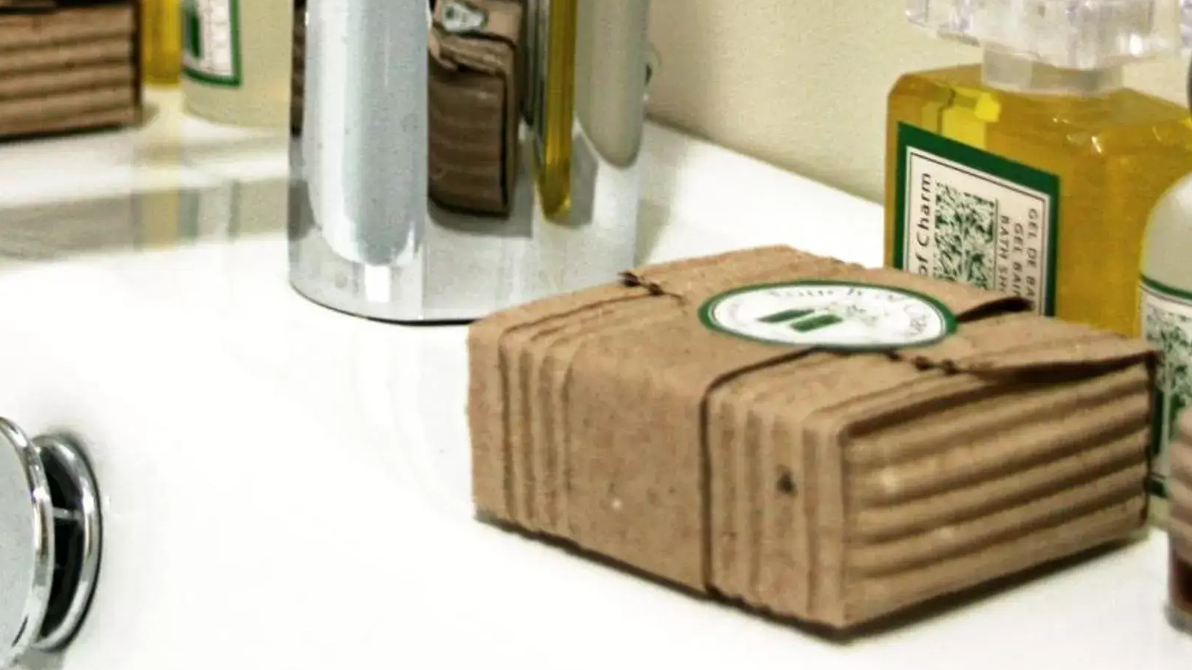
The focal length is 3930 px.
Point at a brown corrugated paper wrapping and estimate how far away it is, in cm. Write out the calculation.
Pixel: (808, 438)
Endpoints: (477, 419), (1146, 464)
Span in pixels = √((1146 − 477)² + (464 − 419)²) = 671 px
Physical span ≈ 7.8 cm
Depth = focal length × physical span ÷ span in pixels = 3930 × 7.8 ÷ 671 = 45.7 cm
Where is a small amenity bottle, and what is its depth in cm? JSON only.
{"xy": [1040, 126], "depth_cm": 50.3}
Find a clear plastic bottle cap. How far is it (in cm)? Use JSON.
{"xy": [1057, 5], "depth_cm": 50.3}
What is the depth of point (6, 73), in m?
0.642
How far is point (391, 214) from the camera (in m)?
0.546
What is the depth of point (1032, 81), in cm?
51.3
